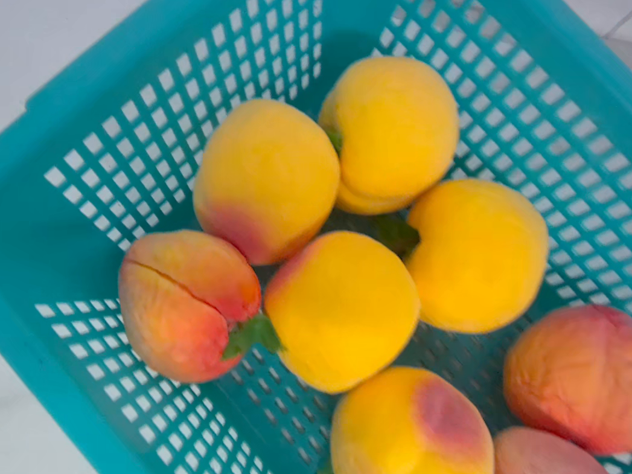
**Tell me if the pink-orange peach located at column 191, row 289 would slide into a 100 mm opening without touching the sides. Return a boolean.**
True

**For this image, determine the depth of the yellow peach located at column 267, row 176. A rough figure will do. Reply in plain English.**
The camera is separated from the yellow peach located at column 267, row 176 by 188 mm.

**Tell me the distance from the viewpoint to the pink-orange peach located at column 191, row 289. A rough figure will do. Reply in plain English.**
The pink-orange peach located at column 191, row 289 has a depth from the camera of 182 mm.

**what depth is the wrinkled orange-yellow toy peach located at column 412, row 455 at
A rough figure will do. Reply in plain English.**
The wrinkled orange-yellow toy peach located at column 412, row 455 sits 182 mm from the camera.

